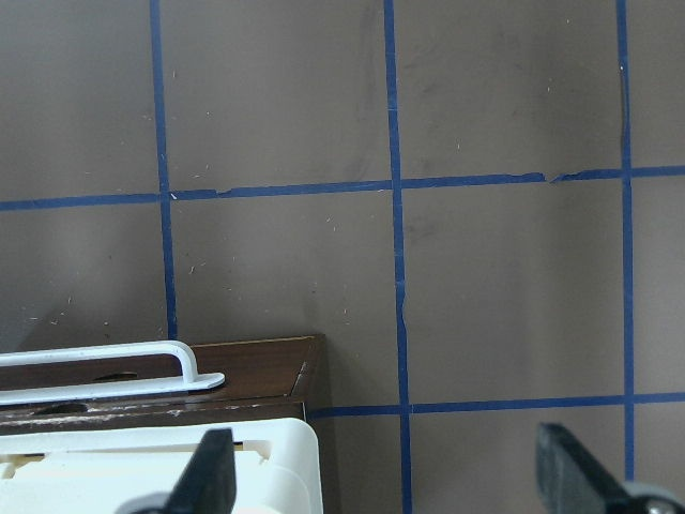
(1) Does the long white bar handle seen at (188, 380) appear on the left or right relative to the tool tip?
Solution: left
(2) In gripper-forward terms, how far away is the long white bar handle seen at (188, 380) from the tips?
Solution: 7.7 inches
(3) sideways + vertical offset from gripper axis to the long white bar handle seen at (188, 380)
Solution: left by 5.0 inches / down by 2.0 inches
